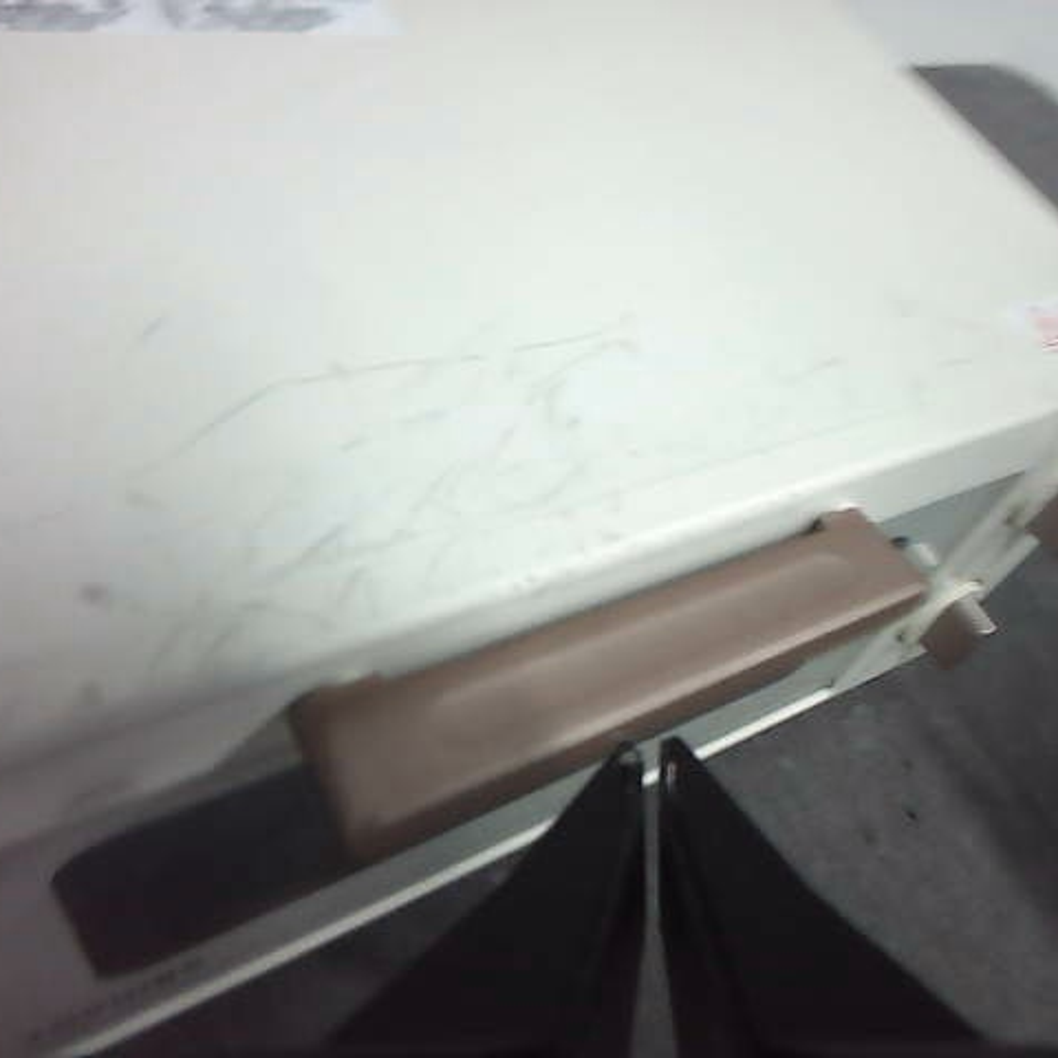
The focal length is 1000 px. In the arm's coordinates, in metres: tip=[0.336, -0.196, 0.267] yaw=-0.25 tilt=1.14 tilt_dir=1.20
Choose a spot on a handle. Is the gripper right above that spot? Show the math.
Handle: pixel (613, 675)
Spot straight below the gripper: (598, 847)
Offset right in the image ≈ 0.003 m
Offset up in the image ≈ 0.040 m
Image right, in the arm's axes = (cos(yaw), sin(yaw)) = (cos(-0.25), sin(-0.25)) = (0.969, -0.247)
Image up, in the arm's axes = (-sin(yaw), cos(yaw)) = (0.247, 0.969)
Move = offset right · image right + offset up · image up = 0.003 · (0.969, -0.247) + 0.040 · (0.247, 0.969) = (0.013, 0.038) m
Goal = tip + move = (0.336, -0.196) + (0.013, 0.038) = (0.349, -0.158) m
Length of the move = √(0.013² + 0.038²) = 0.040 m
Lined up (within 0.02 m)? 0.040 ≥ 0.02, so no
